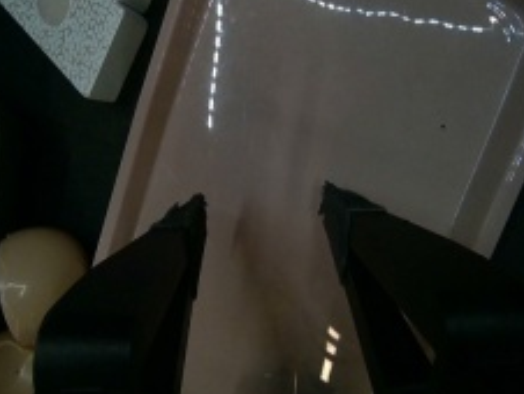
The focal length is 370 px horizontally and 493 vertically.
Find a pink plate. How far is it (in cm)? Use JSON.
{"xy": [341, 123], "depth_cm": 14.8}
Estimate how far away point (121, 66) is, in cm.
17.2
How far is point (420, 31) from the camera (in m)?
0.138
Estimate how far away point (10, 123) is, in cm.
17.8
